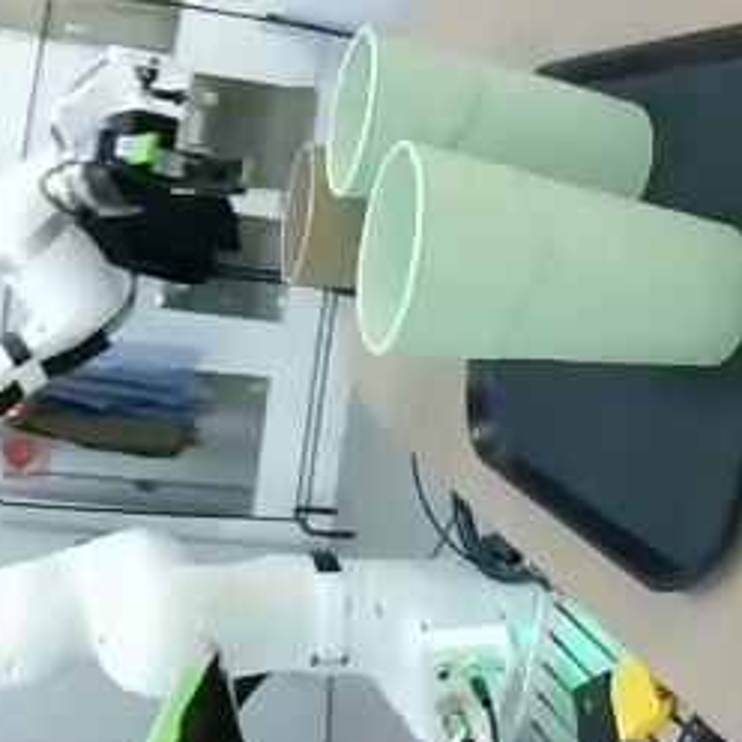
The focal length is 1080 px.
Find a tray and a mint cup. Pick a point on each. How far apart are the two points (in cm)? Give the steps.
Tray: at (635, 453), depth: about 54.8 cm
Mint cup: at (402, 88), depth: about 49.4 cm
Gap in the image plane: about 20.8 cm
Depth gap = 54.8 - 49.4 = 5.4 cm
Total distance = sqrt(gap in the image plane^2 + depth gap^2) = sqrt(20.8^2 + 5.4^2) = 21.5 cm
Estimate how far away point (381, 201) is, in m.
0.460
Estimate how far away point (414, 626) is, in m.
0.964
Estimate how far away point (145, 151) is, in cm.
93.2
